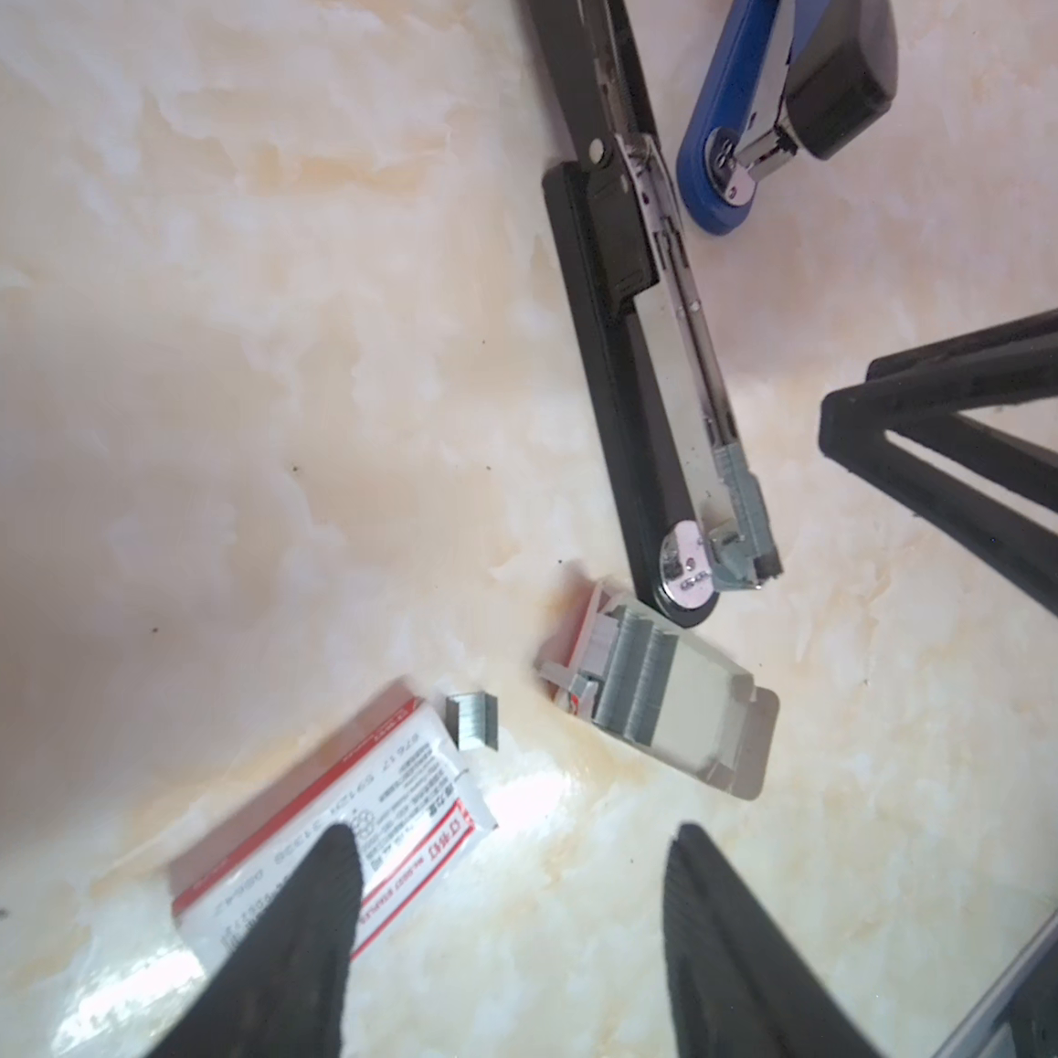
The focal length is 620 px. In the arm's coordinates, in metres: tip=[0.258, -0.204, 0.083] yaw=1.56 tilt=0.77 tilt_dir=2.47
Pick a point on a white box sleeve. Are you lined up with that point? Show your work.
White box sleeve: pixel (387, 777)
Spot straight below the gripper: (366, 759)
Gap right in the picture ≈ 0.005 m
Gap up in the picture ≈ -0.005 m
Picture right, in the arm's axes = (cos(yaw), sin(yaw)) = (cos(1.56), sin(1.56)) = (0.011, 1.000)
Picture up, in the arm's axes = (-sin(yaw), cos(yaw)) = (-1.000, 0.011)
Move = gap right × picture right + gap up × picture up = 0.005 × (0.011, 1.000) + (-0.005) × (-1.000, 0.011) = (0.005, 0.005) m
Goal = tip + move = (0.258, -0.204) + (0.005, 0.005) = (0.263, -0.199) m
Length of the move = √(0.005² + 0.005²) = 0.007 m
Lined up (within 0.02 m)? 0.007 < 0.02, so yes
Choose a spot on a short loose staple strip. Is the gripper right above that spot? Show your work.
Short loose staple strip: pixel (471, 721)
Spot straight below the gripper: (366, 759)
Gap right in the picture ≈ 0.034 m
Gap up in the picture ≈ 0.003 m
Picture right, in the arm's axes = (cos(yaw), sin(yaw)) = (cos(1.56), sin(1.56)) = (0.011, 1.000)
Picture up, in the arm's axes = (-sin(yaw), cos(yaw)) = (-1.000, 0.011)
Move = gap right × picture right + gap up × picture up = 0.034 × (0.011, 1.000) + 0.003 × (-1.000, 0.011) = (-0.003, 0.034) m
Goal = tip + move = (0.258, -0.204) + (-0.003, 0.034) = (0.255, -0.170) m
Length of the move = √((-0.003)² + 0.034²) = 0.034 m
Lined up (within 0.02 m)? 0.034 ≥ 0.02, so no
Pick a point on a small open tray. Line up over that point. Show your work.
Small open tray: pixel (723, 735)
Spot straight below the gripper: (366, 759)
Gap right in the picture ≈ 0.139 m
Gap up in the picture ≈ -0.013 m (measured parallel to the ground, though from here the point appears above the landing spot)
Picture right, in the arm's axes = (cos(yaw), sin(yaw)) = (cos(1.56), sin(1.56)) = (0.011, 1.000)
Picture up, in the arm's axes = (-sin(yaw), cos(yaw)) = (-1.000, 0.011)
Move = gap right × picture right + gap up × picture up = 0.139 × (0.011, 1.000) + (-0.013) × (-1.000, 0.011) = (0.015, 0.139) m
Goal = tip + move = (0.258, -0.204) + (0.015, 0.139) = (0.273, -0.065) m
Length of the move = √(0.015² + 0.139²) = 0.140 m
Lined up already (within 0.02 m)? 0.140 ≥ 0.02, so no
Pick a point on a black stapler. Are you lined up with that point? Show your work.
Black stapler: pixel (604, 246)
Spot straight below the gripper: (366, 759)
Gap right in the picture ≈ 0.072 m
Gap up in the picture ≈ 0.140 m
Picture right, in the arm's axes = (cos(yaw), sin(yaw)) = (cos(1.56), sin(1.56)) = (0.011, 1.000)
Picture up, in the arm's axes = (-sin(yaw), cos(yaw)) = (-1.000, 0.011)
Move = gap right × picture right + gap up × picture up = 0.072 × (0.011, 1.000) + 0.140 × (-1.000, 0.011) = (-0.139, 0.074) m
Goal = tip + move = (0.258, -0.204) + (-0.139, 0.074) = (0.119, -0.130) m
Length of the move = √((-0.139)² + 0.074²) = 0.157 m
Lined up (within 0.02 m)? 0.157 ≥ 0.02, so no
